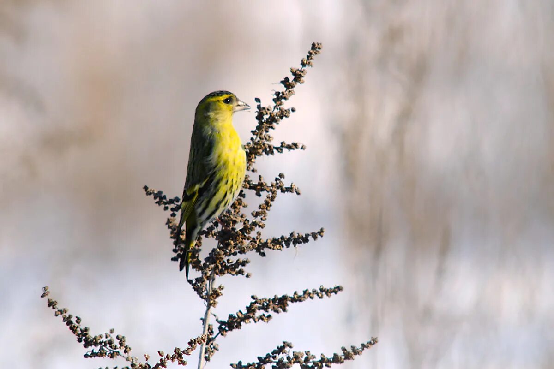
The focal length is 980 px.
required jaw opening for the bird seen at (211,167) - 3.7cm.
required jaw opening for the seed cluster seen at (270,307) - 1.1cm.
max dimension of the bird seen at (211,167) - 12.4cm.
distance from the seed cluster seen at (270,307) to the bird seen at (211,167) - 15.7cm.
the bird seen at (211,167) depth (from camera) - 64.0cm.
